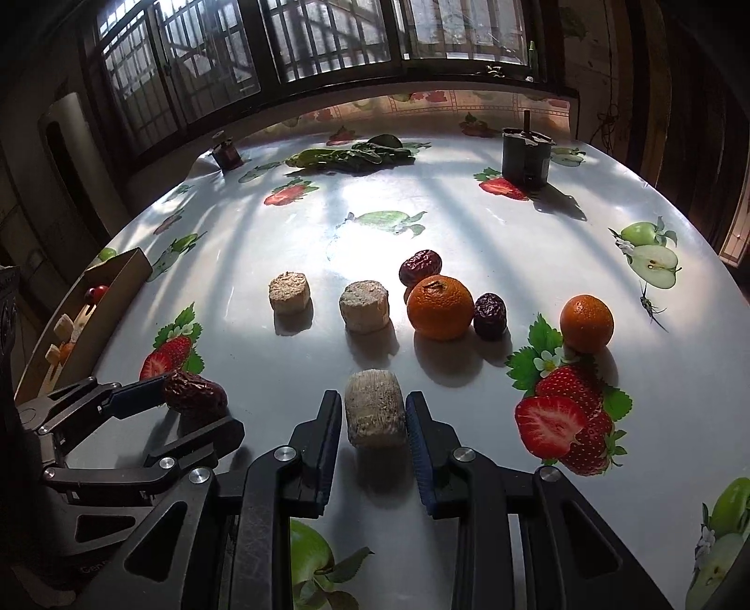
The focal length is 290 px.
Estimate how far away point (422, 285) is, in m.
0.145
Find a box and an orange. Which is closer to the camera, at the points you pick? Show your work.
Box: pixel (126, 272), depth ≈ 23.8 cm
Orange: pixel (438, 306), depth ≈ 13.7 cm
Comparison: 13.7 < 23.8
Closer to the camera: orange
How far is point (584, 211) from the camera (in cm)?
21.8
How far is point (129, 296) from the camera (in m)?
0.246
